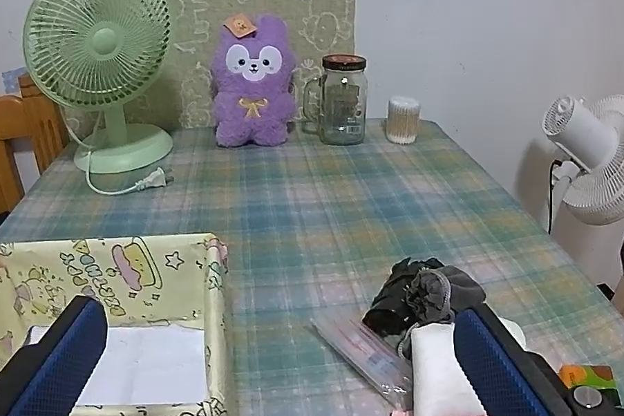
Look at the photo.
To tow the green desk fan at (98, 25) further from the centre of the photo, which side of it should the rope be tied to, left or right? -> left
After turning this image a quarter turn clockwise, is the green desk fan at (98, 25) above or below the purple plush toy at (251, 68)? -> above
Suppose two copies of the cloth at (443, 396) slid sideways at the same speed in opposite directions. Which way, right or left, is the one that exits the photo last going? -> left
